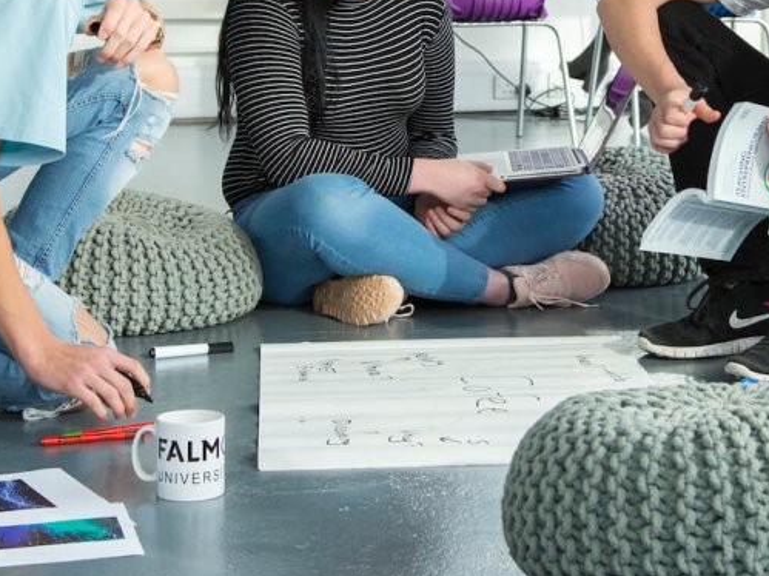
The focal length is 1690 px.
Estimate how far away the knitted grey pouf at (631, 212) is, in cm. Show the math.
Opposite edges: (640, 147), (640, 288)
Actual size ≈ 24.9 cm
Size in the image = 288 − 147 = 141 px
Distance = focal length × actual size ÷ size in the image = 1690 × 24.9 ÷ 141 = 298.4 cm
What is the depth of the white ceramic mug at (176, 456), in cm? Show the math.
Opposite edges: (130, 454), (225, 454)
Actual size ≈ 9.8 cm
Size in the image = 225 − 130 = 95 px
Distance = focal length × actual size ÷ size in the image = 1690 × 9.8 ÷ 95 = 174.3 cm
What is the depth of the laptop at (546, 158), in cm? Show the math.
Opposite edges: (479, 163), (631, 77)
Actual size ≈ 28.4 cm
Size in the image = √((631 − 479)² + (163 − 77)²) = 175 px
Distance = focal length × actual size ÷ size in the image = 1690 × 28.4 ÷ 175 = 274.3 cm
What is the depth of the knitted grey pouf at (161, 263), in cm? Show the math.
Opposite edges: (59, 281), (261, 281)
Actual size ≈ 31.0 cm
Size in the image = 261 − 59 = 202 px
Distance = focal length × actual size ÷ size in the image = 1690 × 31.0 ÷ 202 = 259.4 cm
